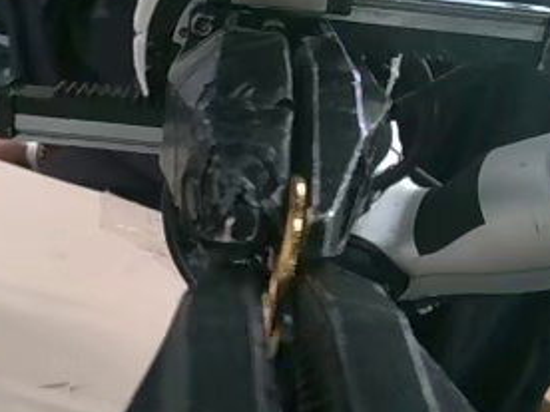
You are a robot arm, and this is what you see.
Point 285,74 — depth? 4.3in
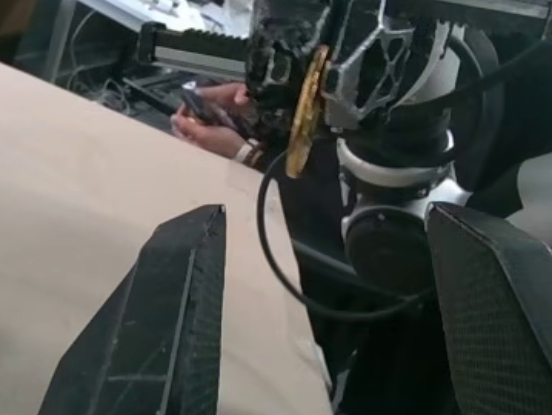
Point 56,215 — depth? 17.7in
